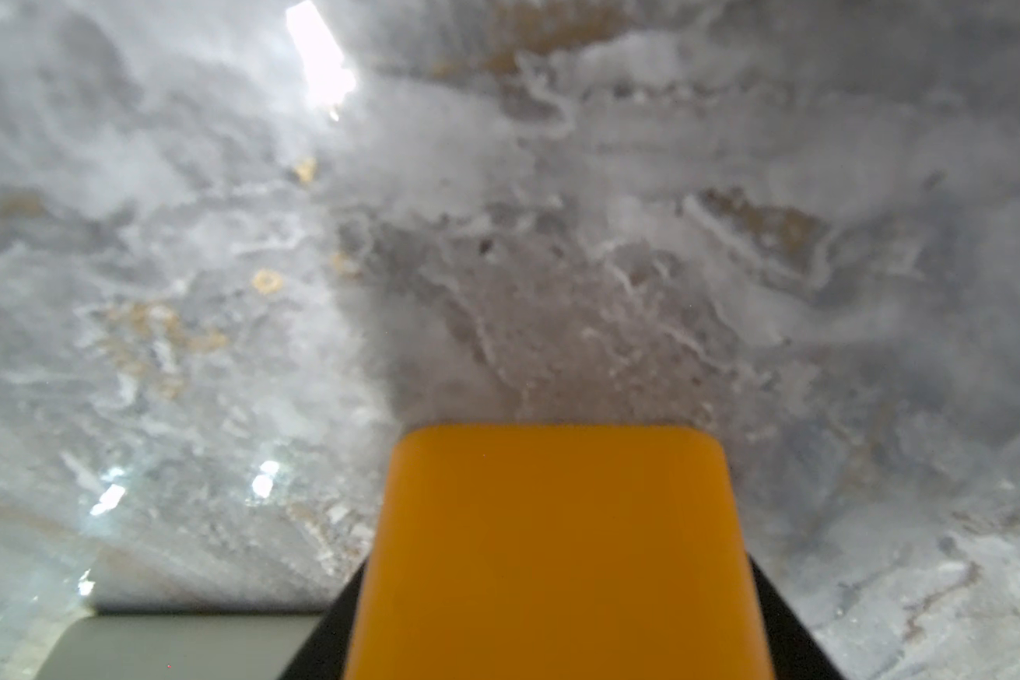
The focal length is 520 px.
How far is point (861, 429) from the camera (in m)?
0.07
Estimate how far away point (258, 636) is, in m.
0.11
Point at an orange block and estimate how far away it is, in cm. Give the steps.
Position in the image: (556, 634)
Edges: (359, 595), (755, 595)
Size in pixels = 755 - 359 = 396 px
Actual size ~ 4.5 cm
Distance from the camera = focal length * actual size / size in pixels = 520 * 4.5 / 396 = 5.9 cm
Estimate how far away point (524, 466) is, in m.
0.06
